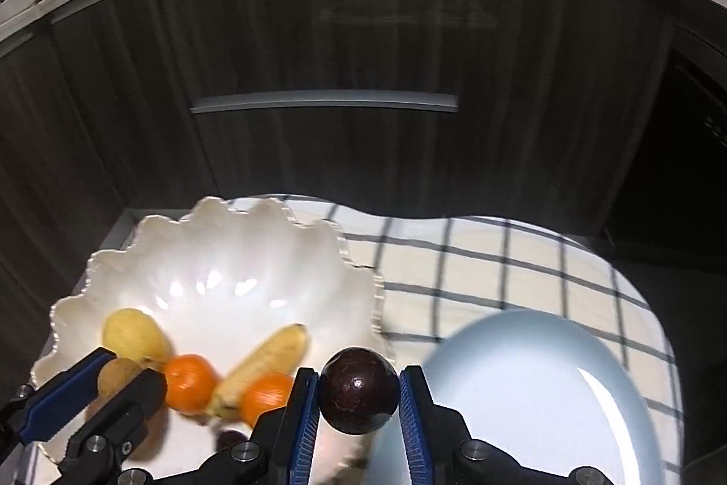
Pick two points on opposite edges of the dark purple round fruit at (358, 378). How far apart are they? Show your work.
Physical span ≈ 2.8 cm
Endpoints: (358, 347), (358, 434)
Apparent span = 434 - 347 = 87 px
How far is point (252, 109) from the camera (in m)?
0.77
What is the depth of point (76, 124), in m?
0.79
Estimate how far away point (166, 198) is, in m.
1.03
